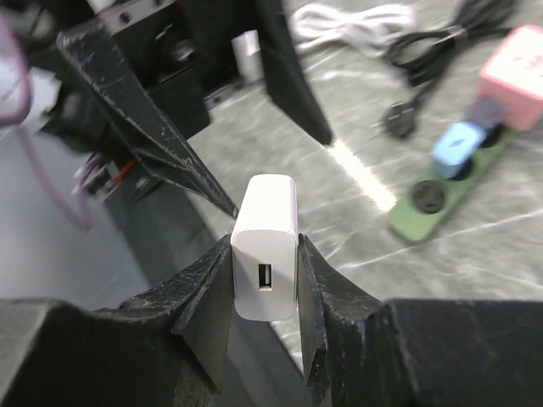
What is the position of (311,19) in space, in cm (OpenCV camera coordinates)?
(4.9, -26.3, 47.7)

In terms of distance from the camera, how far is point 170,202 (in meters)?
0.491

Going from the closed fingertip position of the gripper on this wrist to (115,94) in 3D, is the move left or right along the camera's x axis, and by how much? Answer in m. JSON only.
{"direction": "left", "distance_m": 0.076}

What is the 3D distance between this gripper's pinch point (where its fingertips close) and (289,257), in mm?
24

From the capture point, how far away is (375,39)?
1.370ft

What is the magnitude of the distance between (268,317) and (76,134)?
0.393 m

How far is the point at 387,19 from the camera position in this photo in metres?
0.402

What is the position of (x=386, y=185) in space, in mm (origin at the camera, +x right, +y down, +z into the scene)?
(129, -19, 396)

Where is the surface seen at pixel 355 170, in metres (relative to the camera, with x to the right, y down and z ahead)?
(0.096, -0.039, 0.414)

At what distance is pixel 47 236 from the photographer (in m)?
0.562

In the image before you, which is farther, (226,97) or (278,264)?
(226,97)

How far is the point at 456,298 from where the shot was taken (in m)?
0.342

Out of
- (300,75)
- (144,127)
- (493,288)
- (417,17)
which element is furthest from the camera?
(417,17)

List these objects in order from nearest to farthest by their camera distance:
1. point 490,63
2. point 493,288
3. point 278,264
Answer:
point 278,264
point 490,63
point 493,288

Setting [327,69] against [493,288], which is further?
[327,69]

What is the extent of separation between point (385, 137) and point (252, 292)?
1.090 ft

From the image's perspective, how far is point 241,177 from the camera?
0.466m

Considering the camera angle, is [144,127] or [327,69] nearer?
[144,127]

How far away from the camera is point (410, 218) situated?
13.75 inches

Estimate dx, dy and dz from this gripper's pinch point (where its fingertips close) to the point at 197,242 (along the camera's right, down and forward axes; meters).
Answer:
(-0.105, 0.037, 0.310)

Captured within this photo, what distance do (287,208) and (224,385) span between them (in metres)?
0.340

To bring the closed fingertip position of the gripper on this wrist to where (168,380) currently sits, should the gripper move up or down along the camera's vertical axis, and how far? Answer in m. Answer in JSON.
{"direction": "down", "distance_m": 0.017}

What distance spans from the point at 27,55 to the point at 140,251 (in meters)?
0.300

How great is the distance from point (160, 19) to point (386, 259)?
314 mm

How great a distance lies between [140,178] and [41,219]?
0.222 m

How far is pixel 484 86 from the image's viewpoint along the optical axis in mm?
313

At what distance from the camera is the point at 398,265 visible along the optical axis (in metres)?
0.369
